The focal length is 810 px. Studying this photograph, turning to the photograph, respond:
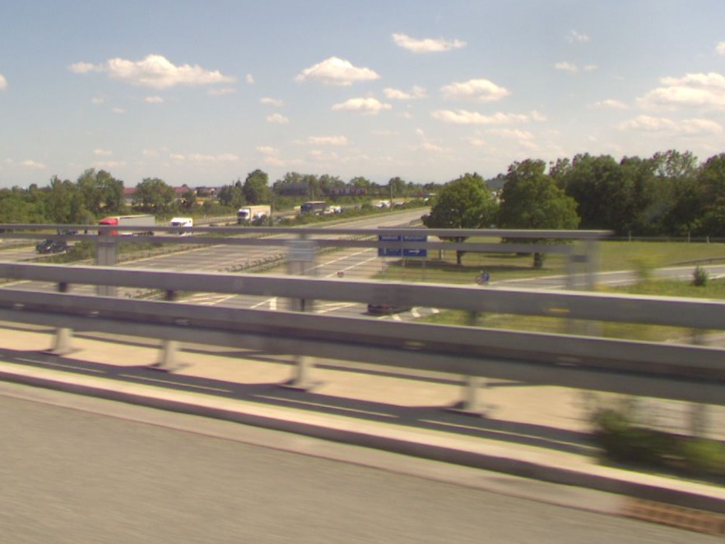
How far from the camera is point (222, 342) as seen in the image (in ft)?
20.6

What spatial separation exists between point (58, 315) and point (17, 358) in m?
0.66

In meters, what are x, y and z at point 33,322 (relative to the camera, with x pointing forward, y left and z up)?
(7.20, 3.08, -0.47)

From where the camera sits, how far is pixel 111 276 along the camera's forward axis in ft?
23.1

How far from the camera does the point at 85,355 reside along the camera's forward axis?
741 cm

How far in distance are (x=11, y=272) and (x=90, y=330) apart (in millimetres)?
1405

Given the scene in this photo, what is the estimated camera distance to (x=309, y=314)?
596cm

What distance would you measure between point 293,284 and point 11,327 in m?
4.18

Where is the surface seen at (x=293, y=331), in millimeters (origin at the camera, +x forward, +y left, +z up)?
(6064, 537, -423)

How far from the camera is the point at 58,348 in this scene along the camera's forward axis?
7426mm

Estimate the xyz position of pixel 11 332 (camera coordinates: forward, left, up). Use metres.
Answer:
(8.44, 3.87, -0.66)

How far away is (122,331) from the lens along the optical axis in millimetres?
6737

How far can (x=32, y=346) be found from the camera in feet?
25.6

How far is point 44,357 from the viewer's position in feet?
23.9

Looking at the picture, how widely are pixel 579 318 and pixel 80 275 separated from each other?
4.34 meters

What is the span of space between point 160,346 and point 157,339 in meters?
1.32

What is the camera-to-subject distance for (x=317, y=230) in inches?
290
